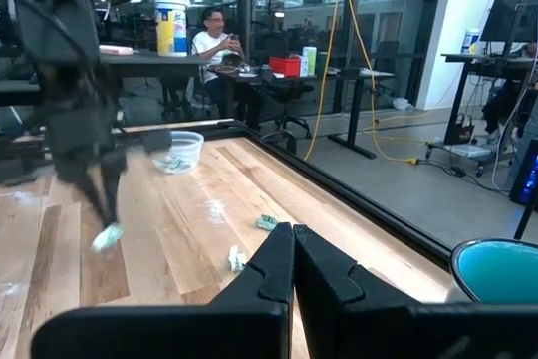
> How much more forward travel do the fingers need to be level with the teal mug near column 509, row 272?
Looking down the gripper's axis, the fingertips are behind the teal mug near column 509, row 272 by 9.8 centimetres.
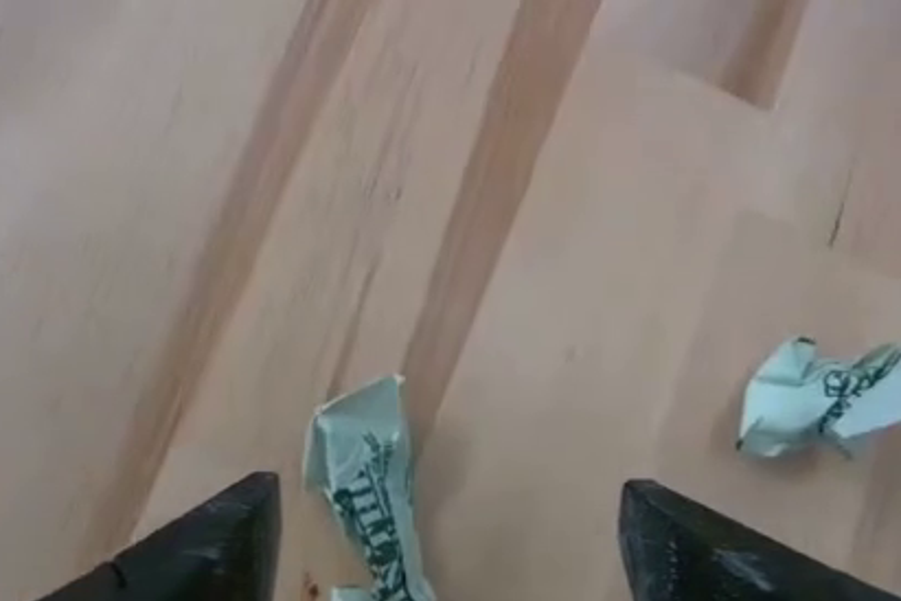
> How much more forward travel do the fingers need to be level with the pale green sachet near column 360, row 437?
Looking down the gripper's axis, the fingertips are behind the pale green sachet near column 360, row 437 by 2.0 centimetres.
